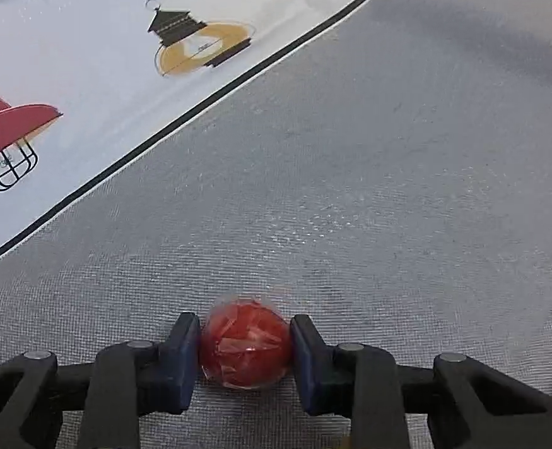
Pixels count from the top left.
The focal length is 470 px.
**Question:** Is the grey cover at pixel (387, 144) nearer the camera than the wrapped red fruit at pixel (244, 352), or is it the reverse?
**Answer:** the wrapped red fruit

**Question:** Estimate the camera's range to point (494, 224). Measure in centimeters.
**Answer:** 19.4 centimeters

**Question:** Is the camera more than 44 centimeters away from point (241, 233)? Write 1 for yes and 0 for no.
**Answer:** 0

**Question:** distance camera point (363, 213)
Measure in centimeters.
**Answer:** 20.1 centimeters

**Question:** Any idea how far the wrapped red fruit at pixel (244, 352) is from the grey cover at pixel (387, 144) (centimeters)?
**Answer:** 13.4 centimeters

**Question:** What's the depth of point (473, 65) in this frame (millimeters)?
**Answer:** 258 millimeters

